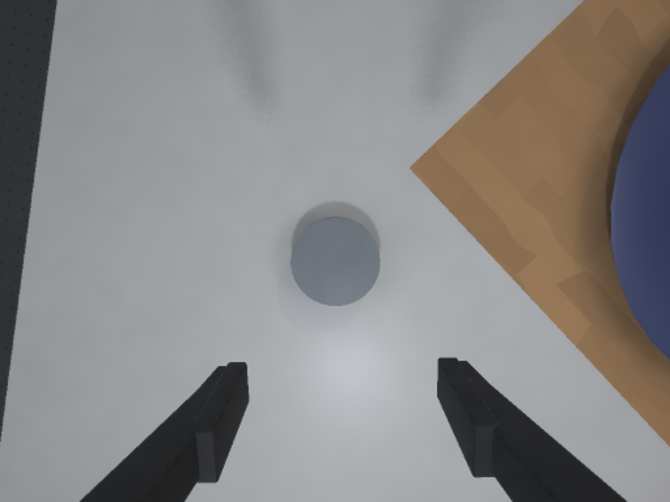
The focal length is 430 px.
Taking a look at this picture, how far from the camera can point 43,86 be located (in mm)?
1091

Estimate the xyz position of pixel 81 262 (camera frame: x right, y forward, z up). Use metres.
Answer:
(-0.175, 0.294, -0.008)

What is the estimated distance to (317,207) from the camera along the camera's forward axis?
281mm

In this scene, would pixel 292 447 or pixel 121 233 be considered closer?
pixel 121 233

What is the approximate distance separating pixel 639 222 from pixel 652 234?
0.01 metres

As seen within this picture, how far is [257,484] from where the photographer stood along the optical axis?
12.47 inches

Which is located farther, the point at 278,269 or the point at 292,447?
the point at 292,447

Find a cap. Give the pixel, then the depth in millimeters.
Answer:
(335, 262), 272 millimeters

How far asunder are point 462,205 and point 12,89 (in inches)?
50.62

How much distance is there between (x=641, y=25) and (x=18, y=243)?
4.565 ft

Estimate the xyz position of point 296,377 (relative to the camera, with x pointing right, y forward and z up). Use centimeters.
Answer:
(-2.7, 30.1, -8.9)

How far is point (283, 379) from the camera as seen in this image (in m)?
0.30

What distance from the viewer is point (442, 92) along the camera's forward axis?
265 millimetres

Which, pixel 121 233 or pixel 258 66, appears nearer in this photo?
pixel 258 66

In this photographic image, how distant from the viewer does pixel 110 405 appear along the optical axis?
0.31 m

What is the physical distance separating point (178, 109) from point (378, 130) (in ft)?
0.42

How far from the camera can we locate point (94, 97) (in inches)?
10.82

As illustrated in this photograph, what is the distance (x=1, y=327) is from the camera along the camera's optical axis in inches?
47.50
